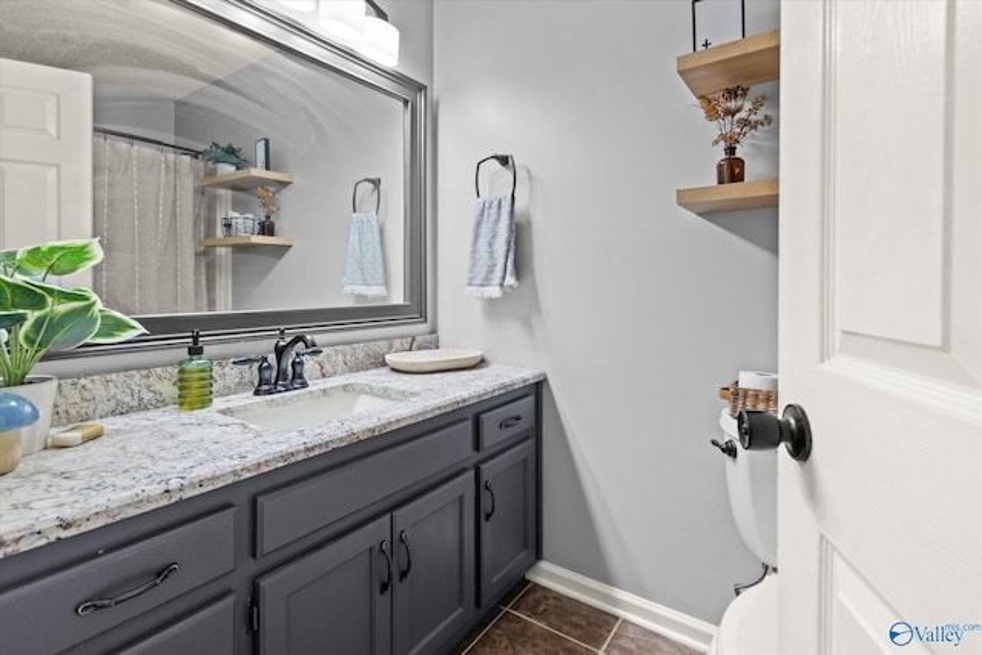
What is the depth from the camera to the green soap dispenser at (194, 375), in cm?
135.3
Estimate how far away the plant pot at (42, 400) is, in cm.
99.0
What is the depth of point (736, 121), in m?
1.442
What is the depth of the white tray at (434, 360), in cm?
197.2
